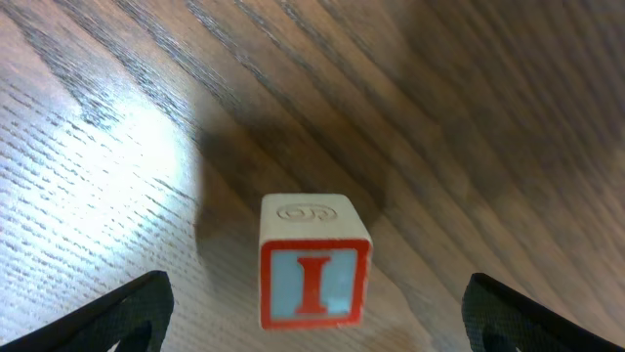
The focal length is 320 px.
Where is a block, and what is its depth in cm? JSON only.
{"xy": [315, 240], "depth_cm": 8.1}
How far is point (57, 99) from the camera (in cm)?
9.0
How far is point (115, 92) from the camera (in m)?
0.091
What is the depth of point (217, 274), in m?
0.116
